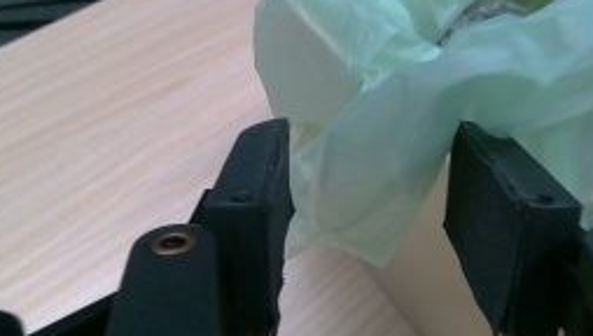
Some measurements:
Depth-wise, of the bin wall located at (426, 323) and the bag located at (582, 92), the nearer is the bag.
The spot at pixel (96, 103) is at a depth of 13 inches.
Comparing how far the spot at pixel (262, 52) and the spot at pixel (220, 246) are from the camera, the farther is the spot at pixel (262, 52).
The estimated distance from the spot at pixel (246, 222) to the spot at pixel (262, 52) is 4 inches.
The camera sees the spot at pixel (246, 222) at a depth of 3 inches.
Looking through the camera, the spot at pixel (208, 113) is about 13 inches away.
